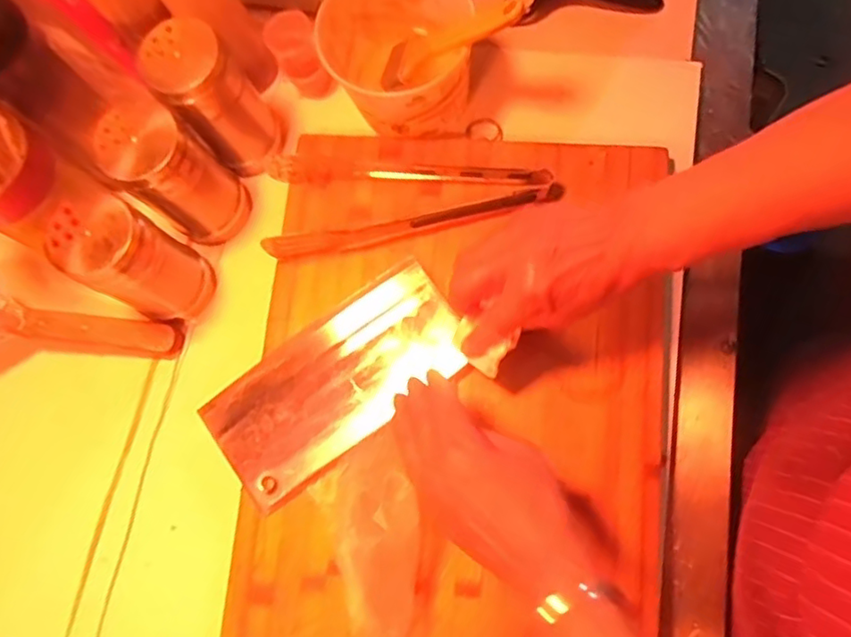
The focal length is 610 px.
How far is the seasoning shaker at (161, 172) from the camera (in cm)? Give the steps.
Endpoints: (104, 112), (235, 236)
Actual span ≈ 13.7 cm
Apparent span = √((235 - 104)² + (236 - 112)²) = 180 px
Distance from the camera = focal length · actual span / apparent span = 610 · 13.7 / 180 = 46.4 cm
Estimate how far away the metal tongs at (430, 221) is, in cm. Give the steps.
Endpoints: (271, 173), (562, 188)
Actual span ≈ 23.0 cm
Apparent span = √((562 - 271)² + (188 - 173)²) = 291 px
Distance from the camera = focal length · actual span / apparent span = 610 · 23.0 / 291 = 48.2 cm
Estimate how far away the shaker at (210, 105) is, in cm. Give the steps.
Endpoints: (152, 29), (277, 155)
Actual span ≈ 13.6 cm
Apparent span = √((277 - 152)² + (155 - 29)²) = 177 px
Distance from the camera = focal length · actual span / apparent span = 610 · 13.6 / 177 = 46.9 cm
